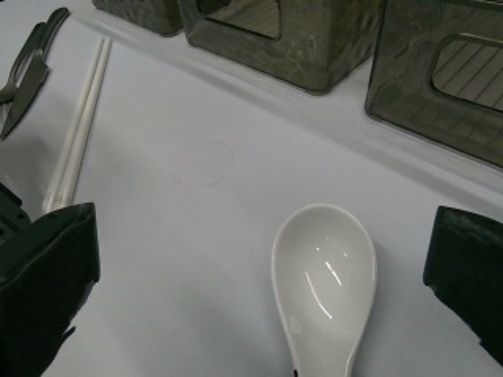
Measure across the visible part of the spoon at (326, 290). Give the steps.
Actual size ≈ 4.0 cm
Endpoints: (274, 290), (374, 290)
Size in pixels = 374 − 274 = 100 px
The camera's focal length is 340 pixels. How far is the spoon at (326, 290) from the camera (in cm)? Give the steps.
Distance from the camera = focal length × actual size / size in pixels = 340 × 4.0 / 100 = 13.6 cm
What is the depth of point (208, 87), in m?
0.261
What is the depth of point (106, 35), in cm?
35.1
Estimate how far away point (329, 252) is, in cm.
14.9
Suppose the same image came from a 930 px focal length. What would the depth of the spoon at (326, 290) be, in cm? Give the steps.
Distance from the camera = focal length × actual size / size in pixels = 930 × 4.0 / 100 = 37.2 cm
